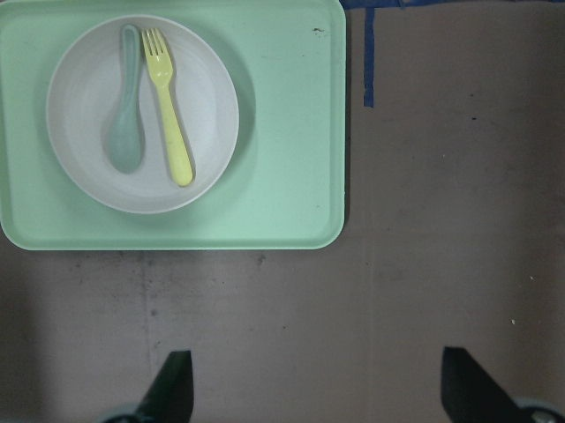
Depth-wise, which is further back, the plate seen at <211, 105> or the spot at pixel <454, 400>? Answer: The plate seen at <211, 105> is deeper.
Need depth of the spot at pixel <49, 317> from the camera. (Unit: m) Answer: Estimated at 0.473m.
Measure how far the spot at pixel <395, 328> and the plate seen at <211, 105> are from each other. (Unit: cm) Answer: About 31.4cm apart.
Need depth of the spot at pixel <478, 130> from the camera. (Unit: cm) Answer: The spot at pixel <478, 130> sits about 42.2cm away.
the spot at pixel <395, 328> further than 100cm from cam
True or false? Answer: False
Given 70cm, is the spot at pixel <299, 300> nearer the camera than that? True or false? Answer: True
